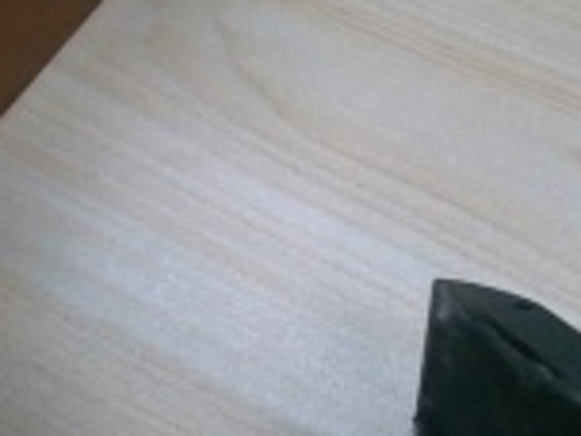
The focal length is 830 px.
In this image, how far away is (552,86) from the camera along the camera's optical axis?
0.547 ft

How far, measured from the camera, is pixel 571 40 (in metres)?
0.174

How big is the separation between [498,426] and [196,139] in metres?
0.079

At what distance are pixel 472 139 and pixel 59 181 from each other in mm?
72

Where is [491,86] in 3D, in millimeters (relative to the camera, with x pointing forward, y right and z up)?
(164, 35, 24)

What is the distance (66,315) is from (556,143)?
91 millimetres

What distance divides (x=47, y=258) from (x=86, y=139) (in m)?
0.024

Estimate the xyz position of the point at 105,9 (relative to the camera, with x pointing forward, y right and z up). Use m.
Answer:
(0.159, -0.036, 0.040)

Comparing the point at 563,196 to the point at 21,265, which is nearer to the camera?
the point at 21,265

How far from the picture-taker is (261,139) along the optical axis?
0.485ft

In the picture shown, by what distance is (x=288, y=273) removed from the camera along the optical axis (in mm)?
134

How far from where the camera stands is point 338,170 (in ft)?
0.483

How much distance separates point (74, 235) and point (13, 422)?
0.033m

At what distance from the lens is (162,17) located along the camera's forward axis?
16.0cm

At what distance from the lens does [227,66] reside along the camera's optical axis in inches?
6.13

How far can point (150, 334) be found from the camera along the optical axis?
124 mm

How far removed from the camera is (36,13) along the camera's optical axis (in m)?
0.137

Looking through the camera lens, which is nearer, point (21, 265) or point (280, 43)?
point (21, 265)

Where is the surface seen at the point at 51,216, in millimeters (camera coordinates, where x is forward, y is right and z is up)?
(132, -39, 1)

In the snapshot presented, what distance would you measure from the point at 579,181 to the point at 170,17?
0.078 m
